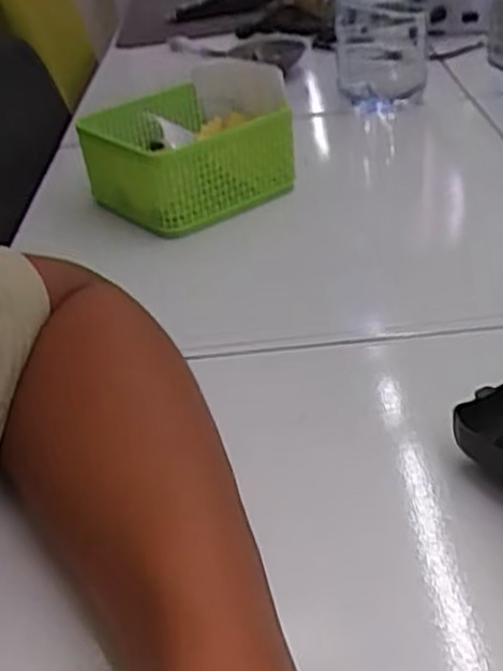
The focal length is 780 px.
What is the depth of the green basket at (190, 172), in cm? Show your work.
Edge pixels: (83, 159), (294, 159)
Real size ≈ 16.5 cm
Apparent size = 294 - 83 = 211 px
Depth = focal length · real size / apparent size = 780 · 16.5 / 211 = 61.0 cm
